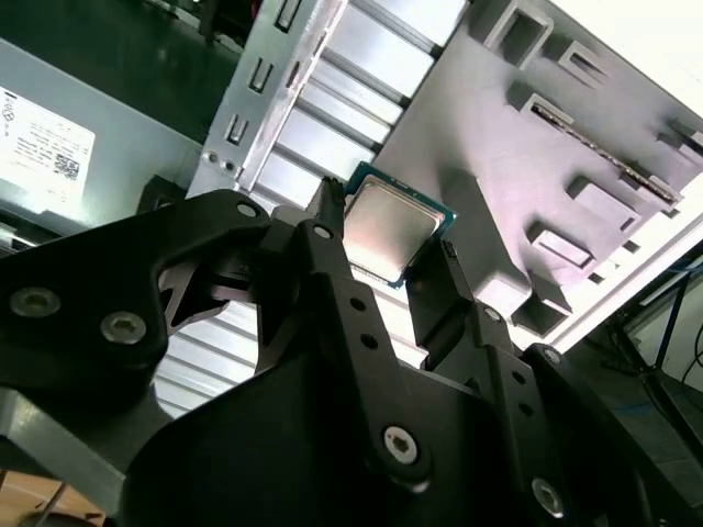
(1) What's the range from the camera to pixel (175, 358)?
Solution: 483 millimetres
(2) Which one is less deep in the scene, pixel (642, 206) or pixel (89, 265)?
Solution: Pixel (89, 265)
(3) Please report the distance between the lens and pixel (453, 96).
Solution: 307 millimetres
